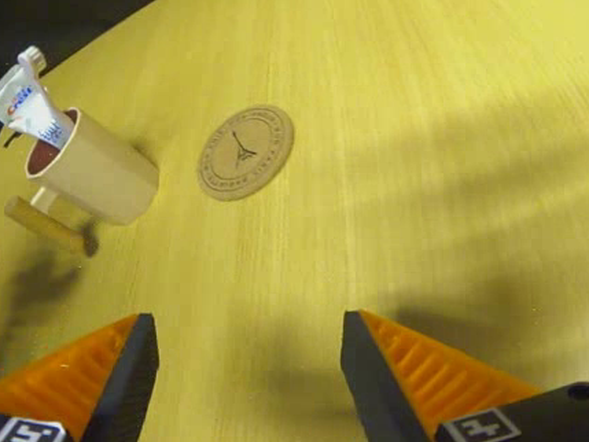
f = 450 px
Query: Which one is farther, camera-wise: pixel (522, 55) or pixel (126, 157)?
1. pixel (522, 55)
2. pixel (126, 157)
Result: 2.
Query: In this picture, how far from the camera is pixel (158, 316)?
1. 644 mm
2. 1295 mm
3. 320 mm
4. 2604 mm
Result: 3.
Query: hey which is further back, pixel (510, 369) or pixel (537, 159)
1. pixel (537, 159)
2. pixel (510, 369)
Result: 1.
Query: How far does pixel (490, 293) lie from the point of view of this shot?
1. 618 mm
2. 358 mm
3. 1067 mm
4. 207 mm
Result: 4.
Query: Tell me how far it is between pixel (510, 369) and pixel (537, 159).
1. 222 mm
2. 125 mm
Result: 2.
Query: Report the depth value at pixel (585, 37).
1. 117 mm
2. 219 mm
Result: 2.
